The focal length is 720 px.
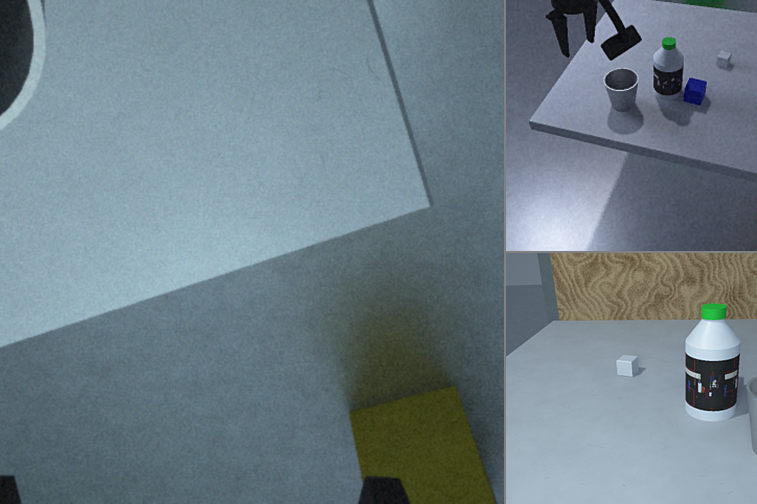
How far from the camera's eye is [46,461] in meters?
1.65

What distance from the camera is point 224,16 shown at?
0.26 meters

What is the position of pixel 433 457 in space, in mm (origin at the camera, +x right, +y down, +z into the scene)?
(353, 401, 1438)

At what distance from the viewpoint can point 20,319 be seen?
35.9 centimetres

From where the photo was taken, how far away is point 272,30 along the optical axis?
26.0 cm

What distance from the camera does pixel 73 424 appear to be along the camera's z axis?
1.55 metres

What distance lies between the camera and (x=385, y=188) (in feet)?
1.04

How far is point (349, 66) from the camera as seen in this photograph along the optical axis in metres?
0.27

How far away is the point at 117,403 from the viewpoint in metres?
1.50

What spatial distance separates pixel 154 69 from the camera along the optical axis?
10.51 inches

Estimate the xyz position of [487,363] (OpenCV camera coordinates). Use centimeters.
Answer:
(47.1, 22.3, 148.4)
